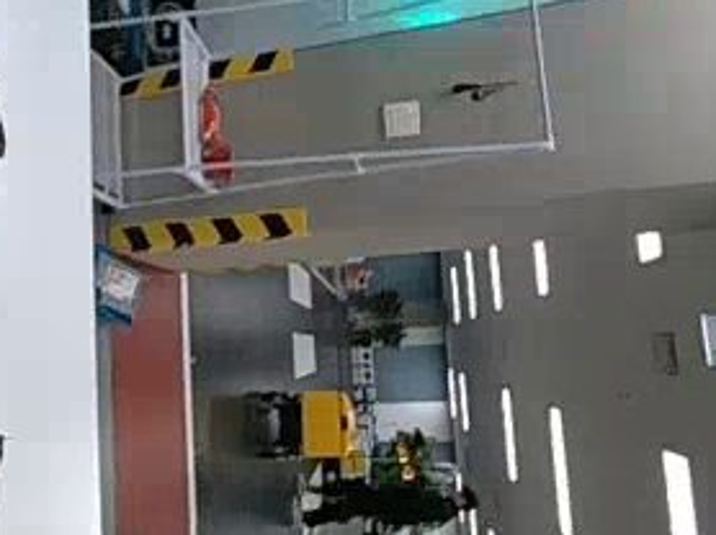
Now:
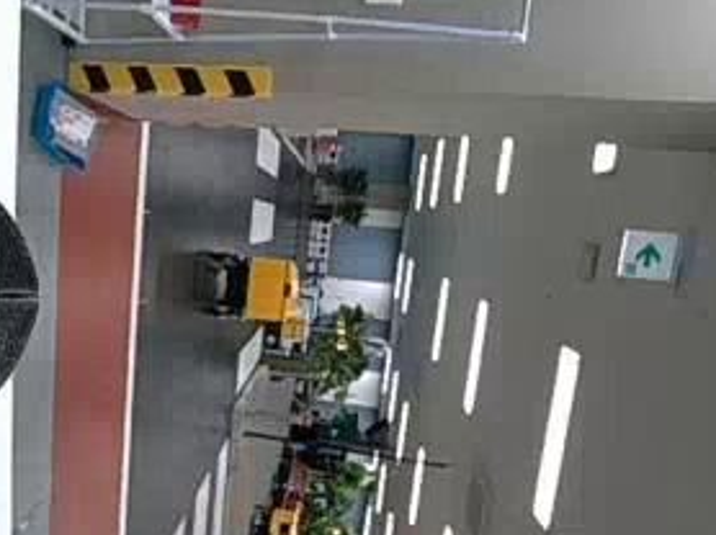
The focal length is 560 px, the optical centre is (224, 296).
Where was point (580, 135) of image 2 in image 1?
[617, 228]
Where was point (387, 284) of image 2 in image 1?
[441, 402]
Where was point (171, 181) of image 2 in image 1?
[212, 326]
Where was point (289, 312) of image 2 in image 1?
[350, 445]
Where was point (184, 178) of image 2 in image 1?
[224, 322]
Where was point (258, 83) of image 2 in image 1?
[293, 223]
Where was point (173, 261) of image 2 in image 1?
[223, 406]
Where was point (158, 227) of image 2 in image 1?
[205, 375]
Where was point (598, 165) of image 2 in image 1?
[644, 255]
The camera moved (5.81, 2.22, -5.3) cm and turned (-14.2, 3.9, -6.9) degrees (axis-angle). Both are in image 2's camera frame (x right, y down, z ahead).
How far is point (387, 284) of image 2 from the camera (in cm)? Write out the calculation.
Match in image 1: (441, 402)
Lens distortion: small
Corrected for the turn = (441, 402) rotated by (14.2, -3.9, 6.9) degrees = (389, 283)
Parallax in x = 389 − 387 = 2 px, too small to triangulate
Depth by eye ≈ 1535.7 cm
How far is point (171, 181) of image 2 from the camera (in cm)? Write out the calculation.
Match in image 1: (212, 326)
Lens distortion: small
Corrected for the turn = (212, 326) rotated by (14.2, -3.9, 6.9) degrees = (178, 182)
Parallax in x = 178 − 171 = 7 px, too small to triangulate
Depth by eye ≈ 358.3 cm
